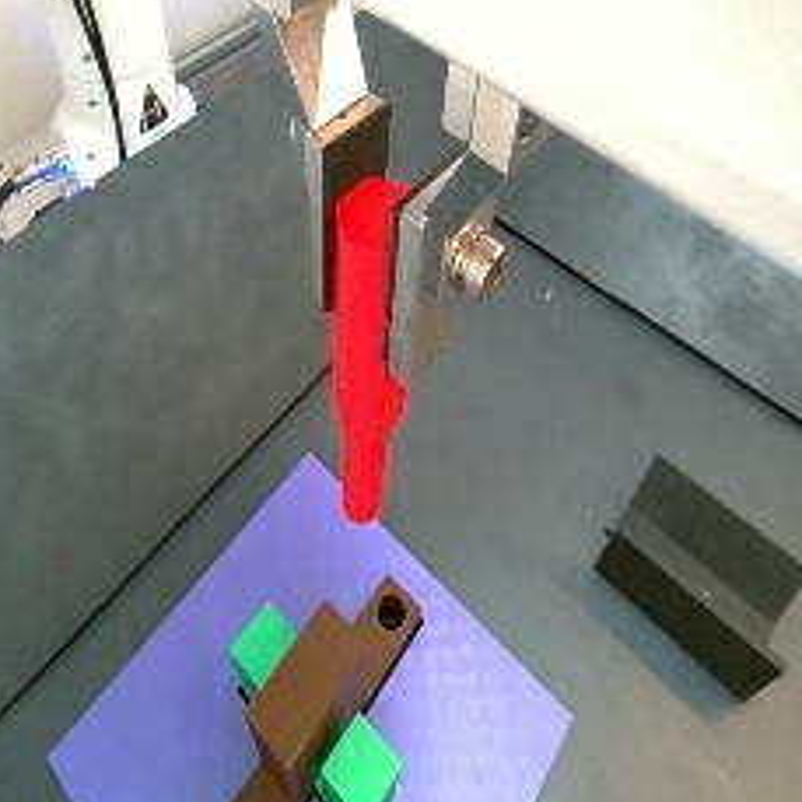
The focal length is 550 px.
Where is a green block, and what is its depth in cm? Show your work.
Position in the image: (358, 779)
Endpoints: (328, 764), (390, 796)
Size in pixels = √((390 − 328)² + (796 − 764)²) = 70 px
True size ≈ 3.3 cm
Distance from the camera = focal length × true size / size in pixels = 550 × 3.3 / 70 = 25.9 cm
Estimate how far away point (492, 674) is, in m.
0.35
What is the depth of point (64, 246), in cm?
41.4
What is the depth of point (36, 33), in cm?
79.4
